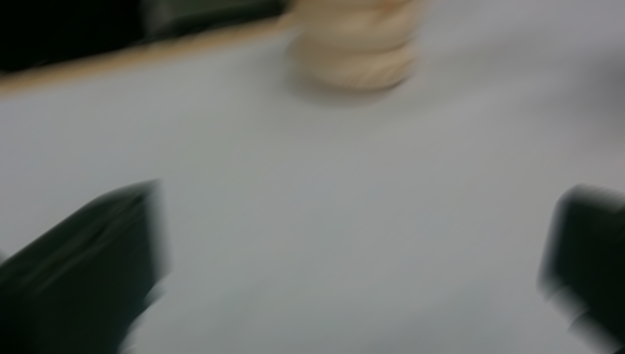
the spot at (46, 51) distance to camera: 158.2 cm
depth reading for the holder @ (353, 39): 28.1 cm
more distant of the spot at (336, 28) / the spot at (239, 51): the spot at (239, 51)
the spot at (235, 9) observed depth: 165.9 cm
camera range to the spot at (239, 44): 41.4 cm
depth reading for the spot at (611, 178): 23.1 cm
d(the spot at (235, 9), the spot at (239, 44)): 138.5 cm
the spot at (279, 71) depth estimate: 35.8 cm
